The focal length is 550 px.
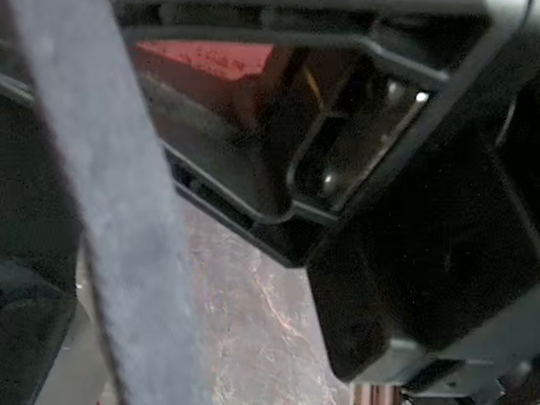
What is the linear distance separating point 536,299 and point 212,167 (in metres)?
0.061

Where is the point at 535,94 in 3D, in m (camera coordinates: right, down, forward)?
(0.042, -0.016, 0.101)

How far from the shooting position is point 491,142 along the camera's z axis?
103 millimetres

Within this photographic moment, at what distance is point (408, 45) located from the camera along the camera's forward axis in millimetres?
92

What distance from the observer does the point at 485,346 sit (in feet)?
0.343

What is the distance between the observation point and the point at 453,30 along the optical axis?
0.093 m

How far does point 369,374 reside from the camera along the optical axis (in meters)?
0.111

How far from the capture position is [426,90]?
0.314 ft

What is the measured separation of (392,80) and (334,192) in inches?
0.95

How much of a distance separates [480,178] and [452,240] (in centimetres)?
1.1

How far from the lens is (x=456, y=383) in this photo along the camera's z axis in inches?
4.74

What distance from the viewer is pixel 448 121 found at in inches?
4.04

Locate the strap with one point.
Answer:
(111, 160)

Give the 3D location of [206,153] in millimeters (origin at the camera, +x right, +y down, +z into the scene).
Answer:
(-14, -9, 116)
